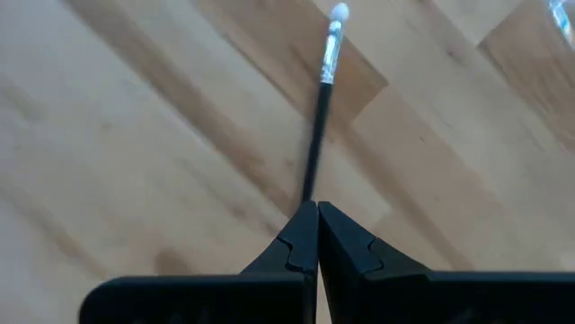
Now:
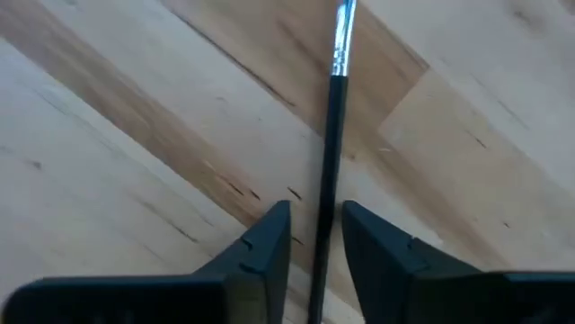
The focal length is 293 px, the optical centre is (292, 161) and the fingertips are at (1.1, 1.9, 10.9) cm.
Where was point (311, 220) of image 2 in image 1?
[299, 181]
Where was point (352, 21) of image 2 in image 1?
[338, 49]
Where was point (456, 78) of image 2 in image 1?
[406, 93]
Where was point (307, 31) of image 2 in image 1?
[308, 52]
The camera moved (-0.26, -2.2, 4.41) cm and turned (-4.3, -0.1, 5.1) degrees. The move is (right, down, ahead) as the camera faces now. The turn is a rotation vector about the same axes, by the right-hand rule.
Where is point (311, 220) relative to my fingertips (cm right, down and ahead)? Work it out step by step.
Same point in image 1: (299, 181)
Lens distortion: small
Without the rotation = (299, 181) rotated by (4.3, 0.1, -5.1) degrees = (300, 158)
Parallax in y = 158 - 220 = -62 px
Pixels from centre = 158 - 161 = -3 px
Depth = (focal length * move down - pixels from centre * move ahead) / parallax = (293 * (-2.2) - (-3) * 4.41) / (-62) = (-644.6 - (-13.23)) / (-62) = -631.37 / (-62) = 10.2 cm
Right of the camera = (x - centre x) * depth / focal length = (311 - 292) * 10.2 / 293 = 0.7 cm
Down from the camera = (y - centre y) * depth / focal length = (220 - 161) * 10.2 / 293 = 2.1 cm
From the fingertips = (right, down, depth) - fingertips = (0.7, 2.1, 10.2) - (1.1, 1.9, 10.9) = (-0.4, 0.2, -0.7) cm
Is that point where the fingertips would close? yes
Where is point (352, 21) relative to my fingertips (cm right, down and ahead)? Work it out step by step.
Same point in image 1: (338, 49)
Lens distortion: small
Without the rotation = (338, 49) rotated by (4.3, 0.1, -5.1) degrees = (329, 19)
Parallax in x = 329 - 352 = -23 px
Pixels from centre = 329 - 292 = 37 px
Depth = (focal length * move right - pixels from centre * move ahead) / parallax = (293 * (-0.26) - 37 * 4.41) / (-23) = (-76.18 - 163.17) / (-23) = -239.35 / (-23) = 10.4 cm
Right of the camera = (x - centre x) * depth / focal length = (352 - 292) * 10.4 / 293 = 2.1 cm
Down from the camera = (y - centre y) * depth / focal length = (21 - 161) * 10.4 / 293 = -5.0 cm
From the fingertips = (right, down, depth) - fingertips = (2.1, -5.0, 10.4) - (1.1, 1.9, 10.9) = (1.0, -6.9, -0.5) cm
Is that point where the fingertips would close? no
